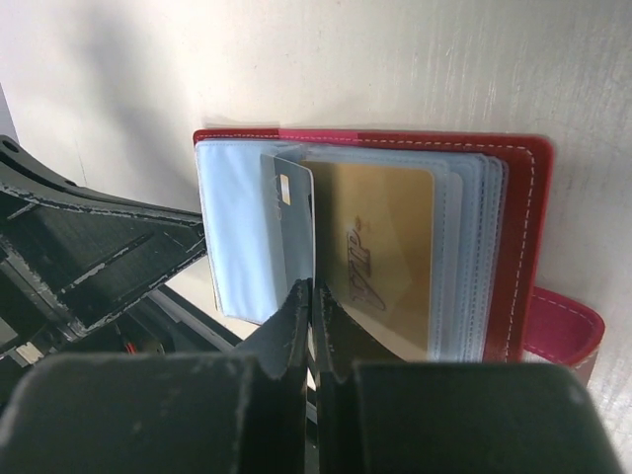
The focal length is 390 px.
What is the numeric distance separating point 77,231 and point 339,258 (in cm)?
13.0

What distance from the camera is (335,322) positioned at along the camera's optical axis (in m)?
0.099

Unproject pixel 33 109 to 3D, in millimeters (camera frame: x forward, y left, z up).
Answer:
(368, 270, 120)

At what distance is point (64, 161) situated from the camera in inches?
14.00

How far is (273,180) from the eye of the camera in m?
0.167

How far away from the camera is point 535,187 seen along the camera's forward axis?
108 mm

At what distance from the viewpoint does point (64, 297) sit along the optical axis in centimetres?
18.1

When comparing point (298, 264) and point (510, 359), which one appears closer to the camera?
point (510, 359)

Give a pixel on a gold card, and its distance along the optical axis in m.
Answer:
[380,248], 0.134 m

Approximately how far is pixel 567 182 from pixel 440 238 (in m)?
0.037

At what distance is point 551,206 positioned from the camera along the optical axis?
0.112 meters

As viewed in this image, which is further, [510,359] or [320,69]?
[320,69]

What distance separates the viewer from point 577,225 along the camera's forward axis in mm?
109

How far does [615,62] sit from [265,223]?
0.429 ft

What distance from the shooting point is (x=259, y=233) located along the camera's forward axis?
18.0 centimetres

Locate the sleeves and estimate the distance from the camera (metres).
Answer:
[238,227], 0.187 metres

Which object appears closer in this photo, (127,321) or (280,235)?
(280,235)

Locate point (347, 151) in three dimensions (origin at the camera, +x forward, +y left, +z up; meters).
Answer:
(0.138, -0.010, 0.030)

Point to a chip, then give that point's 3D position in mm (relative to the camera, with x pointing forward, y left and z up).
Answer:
(285, 191), at (161, 13, 19)

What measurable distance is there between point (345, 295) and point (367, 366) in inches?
4.65
